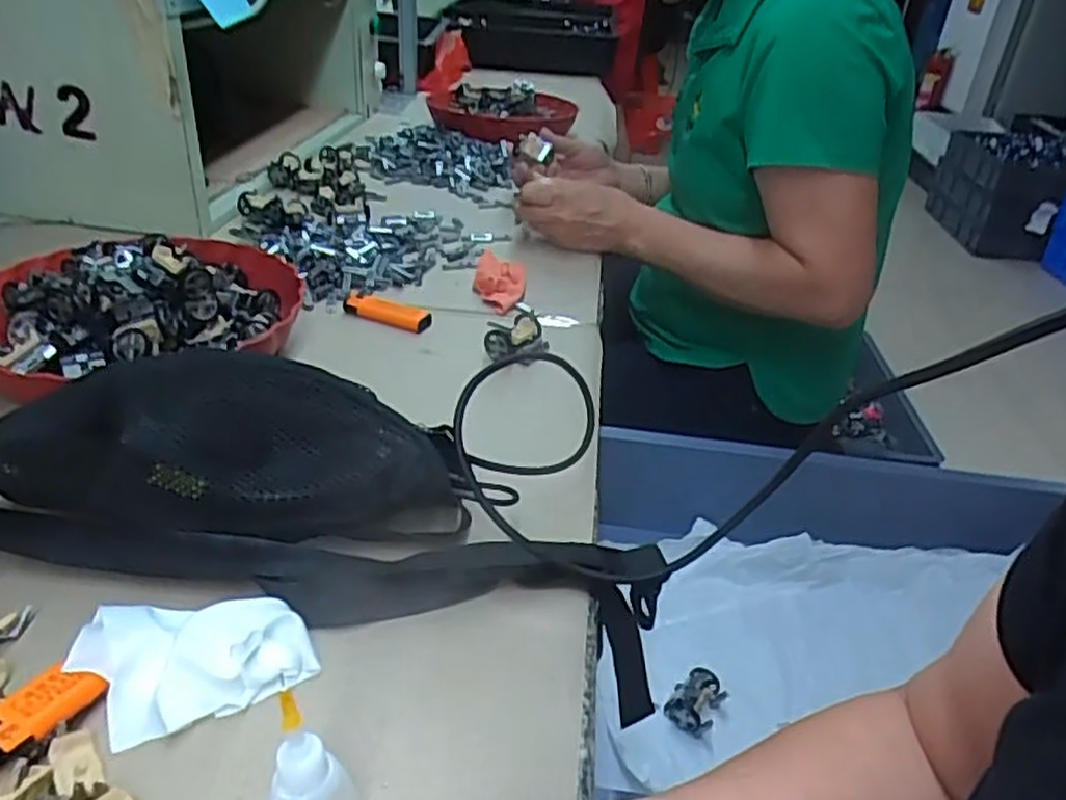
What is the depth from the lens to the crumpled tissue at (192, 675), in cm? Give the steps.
Edge pixels: (67, 672), (279, 599)
Actual span across the line of sight ≈ 10.8 cm
Span in pixels = √((279 - 67)² + (672 - 599)²) = 224 px
Focal length ≈ 780 px
Distance from the camera = focal length · actual span / span in pixels = 780 · 10.8 / 224 = 37.6 cm
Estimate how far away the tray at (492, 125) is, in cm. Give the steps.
Edge pixels: (427, 109), (578, 112)
Actual span across the line of sight ≈ 23.7 cm
Span in pixels = √((578 - 427)² + (112 - 109)²) = 151 px
Distance from the camera = focal length · actual span / span in pixels = 780 · 23.7 / 151 = 122.4 cm
